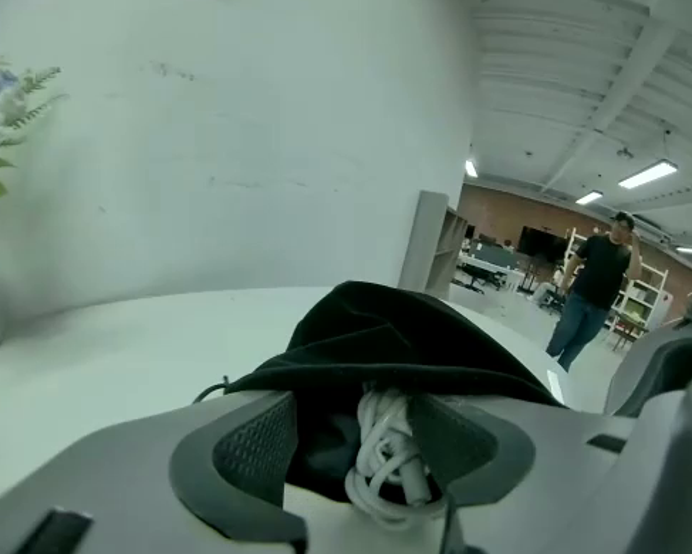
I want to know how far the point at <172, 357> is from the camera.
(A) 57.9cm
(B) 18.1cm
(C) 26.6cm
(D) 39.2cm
B
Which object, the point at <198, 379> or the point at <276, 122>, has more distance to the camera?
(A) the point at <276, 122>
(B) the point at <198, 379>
A
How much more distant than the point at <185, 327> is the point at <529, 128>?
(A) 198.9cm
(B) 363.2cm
A
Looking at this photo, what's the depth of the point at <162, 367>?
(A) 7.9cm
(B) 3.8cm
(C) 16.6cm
C
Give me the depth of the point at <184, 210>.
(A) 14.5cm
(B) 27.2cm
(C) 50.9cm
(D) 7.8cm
B
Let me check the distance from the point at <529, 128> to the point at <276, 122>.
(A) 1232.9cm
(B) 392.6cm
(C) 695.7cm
B
